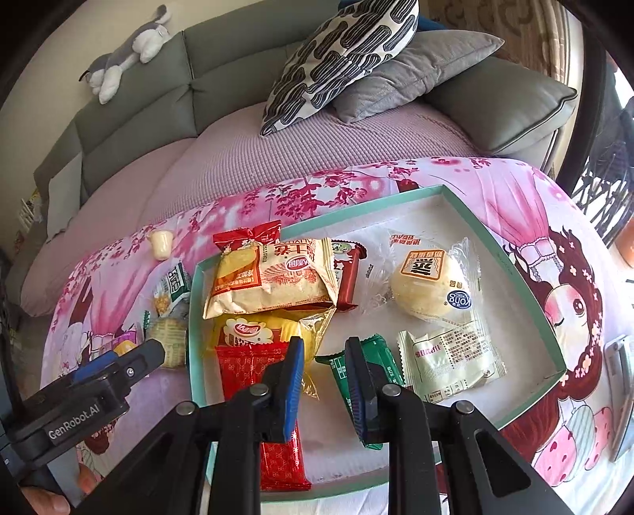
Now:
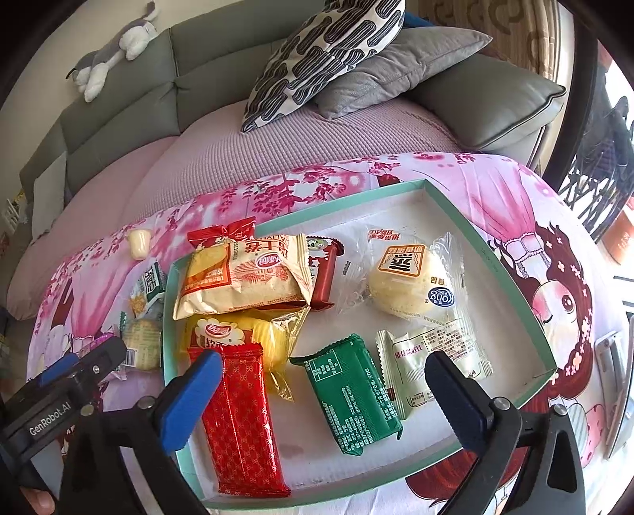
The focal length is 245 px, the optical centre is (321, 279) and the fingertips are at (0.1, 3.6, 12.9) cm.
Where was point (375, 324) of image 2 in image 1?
[396, 325]
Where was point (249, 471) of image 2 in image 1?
[273, 465]
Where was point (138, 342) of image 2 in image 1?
[163, 340]
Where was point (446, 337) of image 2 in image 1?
[463, 338]
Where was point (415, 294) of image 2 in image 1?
[435, 297]
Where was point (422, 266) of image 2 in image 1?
[442, 270]
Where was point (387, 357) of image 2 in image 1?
[408, 357]
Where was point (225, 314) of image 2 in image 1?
[254, 314]
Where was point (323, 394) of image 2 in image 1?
[347, 390]
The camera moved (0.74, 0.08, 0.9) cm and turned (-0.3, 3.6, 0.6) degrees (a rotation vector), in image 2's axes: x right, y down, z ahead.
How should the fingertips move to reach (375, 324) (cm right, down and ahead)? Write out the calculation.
Same point in image 1: (396, 325)
Lens distortion: small
With the camera's turn undone = (396, 325) rotated by (0.3, -3.6, -0.6) degrees = (380, 322)
Shift in x = 380 - 375 = 5 px, too small to triangulate
Depth by eye: about 18.8 cm
Right of the camera: about 4.3 cm
Down from the camera: about 3.5 cm
From the fingertips = (right, down, depth) - fingertips = (4.3, 3.5, 18.8) - (0.1, 3.6, 12.9) = (4.2, -0.1, 5.9) cm
Between the fingers? no
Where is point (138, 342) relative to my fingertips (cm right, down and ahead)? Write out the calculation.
Same point in image 1: (163, 340)
Lens distortion: too large to triangulate
Depth by eye: about 17.4 cm
Right of the camera: about -17.0 cm
Down from the camera: about 5.8 cm
From the fingertips = (right, down, depth) - fingertips = (-17.0, 5.8, 17.4) - (0.1, 3.6, 12.9) = (-17.1, 2.2, 4.5) cm
Between the fingers? no
